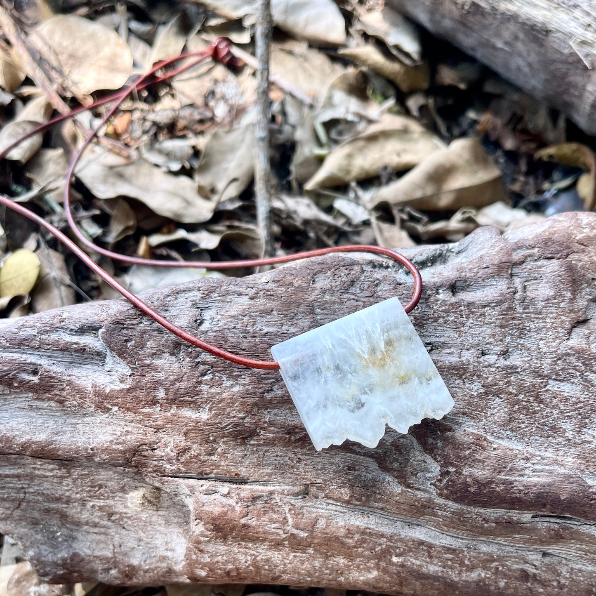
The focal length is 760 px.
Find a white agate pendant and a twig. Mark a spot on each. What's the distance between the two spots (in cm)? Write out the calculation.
White agate pendant: at (362, 376), depth ≈ 17.8 cm
Twig: at (272, 76), depth ≈ 27.0 cm
Difference in the image plane ≈ 10.0 cm
Depth difference = 27.0 − 17.8 = 9.2 cm
Total distance = √(difference in the image plane² + depth difference²) = √(10.0² + 9.2²) = 13.6 cm
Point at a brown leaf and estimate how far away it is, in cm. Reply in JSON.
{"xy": [143, 186], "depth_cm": 24.0}
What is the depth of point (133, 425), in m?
0.183
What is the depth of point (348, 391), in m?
0.177
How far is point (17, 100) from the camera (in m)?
0.252
